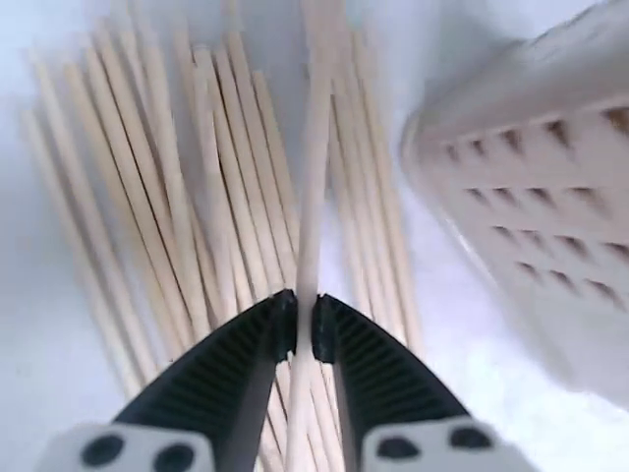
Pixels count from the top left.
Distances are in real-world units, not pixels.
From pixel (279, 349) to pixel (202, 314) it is 6.5 centimetres.
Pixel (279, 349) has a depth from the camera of 12.2 centimetres.
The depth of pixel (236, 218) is 17.3 centimetres.
